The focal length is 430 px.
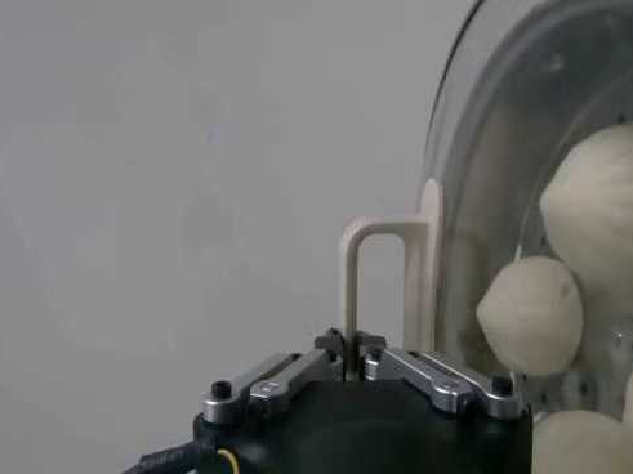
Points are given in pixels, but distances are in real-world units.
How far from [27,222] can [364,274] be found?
435mm

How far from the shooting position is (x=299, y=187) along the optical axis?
0.53m

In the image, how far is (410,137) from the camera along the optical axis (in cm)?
51.8

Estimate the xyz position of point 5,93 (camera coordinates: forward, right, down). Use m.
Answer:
(0.539, -0.391, -0.180)

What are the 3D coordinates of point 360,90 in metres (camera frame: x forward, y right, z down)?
(0.516, 0.053, -0.176)

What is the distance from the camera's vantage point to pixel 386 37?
1.678ft

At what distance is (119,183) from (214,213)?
128mm

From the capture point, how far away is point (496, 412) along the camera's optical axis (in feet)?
0.50

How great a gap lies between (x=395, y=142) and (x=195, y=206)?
0.26m

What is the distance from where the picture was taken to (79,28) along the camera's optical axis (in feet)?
1.73

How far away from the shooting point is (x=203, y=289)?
0.54 meters

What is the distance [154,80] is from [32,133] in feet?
0.56

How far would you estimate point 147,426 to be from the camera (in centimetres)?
54.7

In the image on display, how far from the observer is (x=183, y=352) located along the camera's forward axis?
0.54 meters

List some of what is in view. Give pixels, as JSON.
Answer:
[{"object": "glass", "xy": [490, 155]}]
